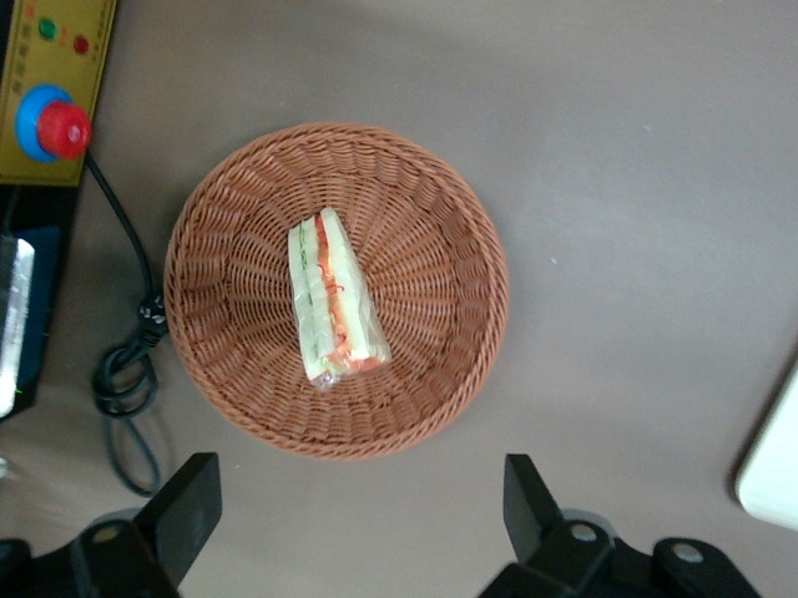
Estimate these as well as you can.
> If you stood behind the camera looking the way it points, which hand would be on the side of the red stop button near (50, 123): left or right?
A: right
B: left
B
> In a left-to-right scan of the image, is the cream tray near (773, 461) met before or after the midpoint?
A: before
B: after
B
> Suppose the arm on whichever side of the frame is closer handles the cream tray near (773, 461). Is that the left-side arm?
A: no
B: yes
A
